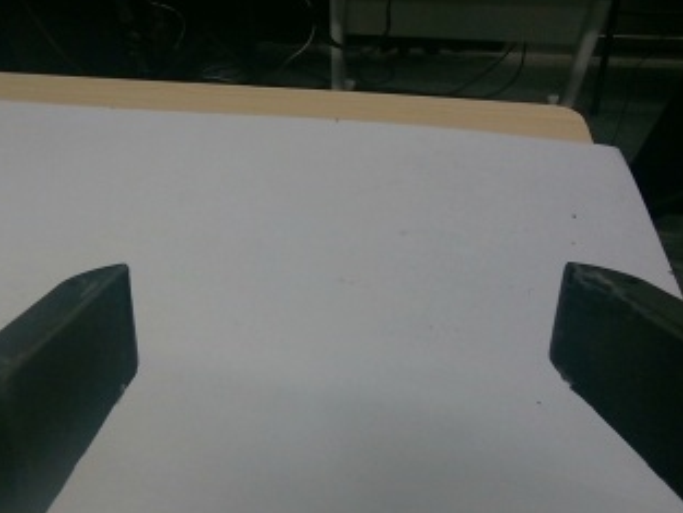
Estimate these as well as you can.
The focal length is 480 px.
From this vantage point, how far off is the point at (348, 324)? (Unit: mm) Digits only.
235

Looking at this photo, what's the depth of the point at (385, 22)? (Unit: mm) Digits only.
1483

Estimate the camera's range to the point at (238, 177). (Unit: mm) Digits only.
321

